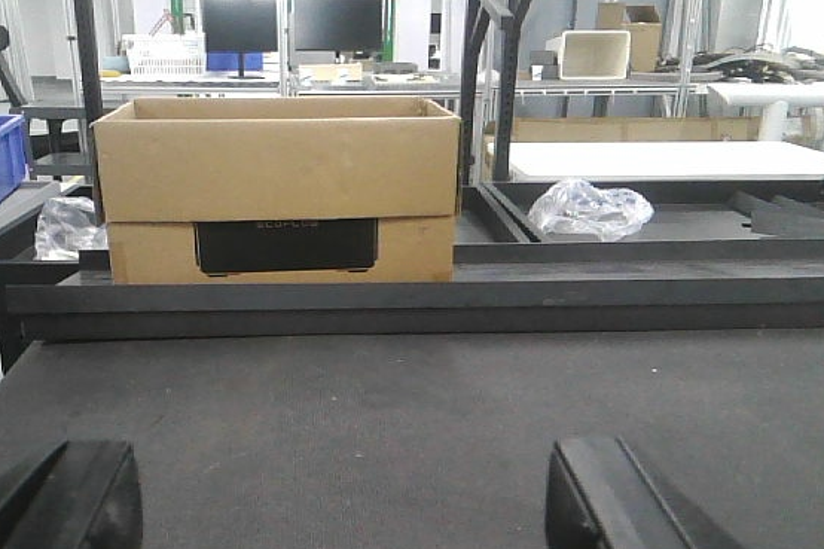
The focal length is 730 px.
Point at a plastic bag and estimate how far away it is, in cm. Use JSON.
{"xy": [571, 209], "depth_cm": 169.8}
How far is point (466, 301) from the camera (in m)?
0.958
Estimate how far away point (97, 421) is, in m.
0.780
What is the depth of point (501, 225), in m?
1.608
